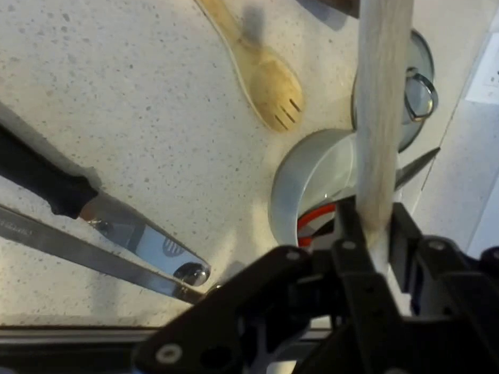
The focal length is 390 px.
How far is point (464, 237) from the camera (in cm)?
59.6
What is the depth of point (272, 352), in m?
0.111
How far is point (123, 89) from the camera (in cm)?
31.0
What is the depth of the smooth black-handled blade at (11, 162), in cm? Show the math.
True size ≈ 2.5 cm
Edges: (3, 176), (24, 143)
Size in pixels = √((24 − 3)² + (176 − 143)²) = 39 px
Distance = focal length × true size ÷ size in pixels = 390 × 2.5 ÷ 39 = 25.0 cm
